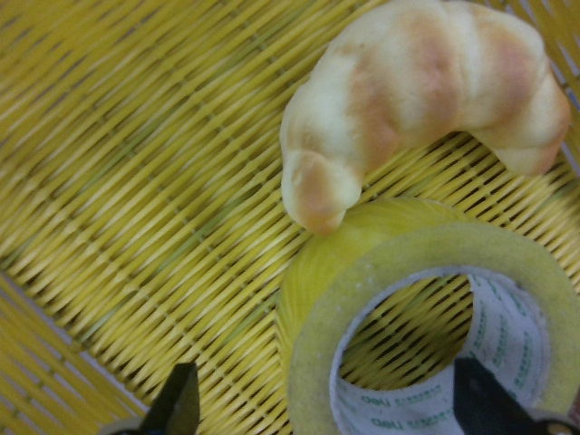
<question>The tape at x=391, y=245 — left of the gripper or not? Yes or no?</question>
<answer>No</answer>
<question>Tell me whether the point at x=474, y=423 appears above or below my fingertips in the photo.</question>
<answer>Below</answer>
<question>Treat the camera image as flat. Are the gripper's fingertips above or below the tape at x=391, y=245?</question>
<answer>Below</answer>
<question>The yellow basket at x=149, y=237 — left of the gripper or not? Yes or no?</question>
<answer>Yes</answer>
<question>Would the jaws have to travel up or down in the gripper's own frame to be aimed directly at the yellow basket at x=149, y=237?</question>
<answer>Up</answer>
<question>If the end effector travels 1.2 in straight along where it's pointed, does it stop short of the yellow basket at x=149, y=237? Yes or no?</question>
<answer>No</answer>
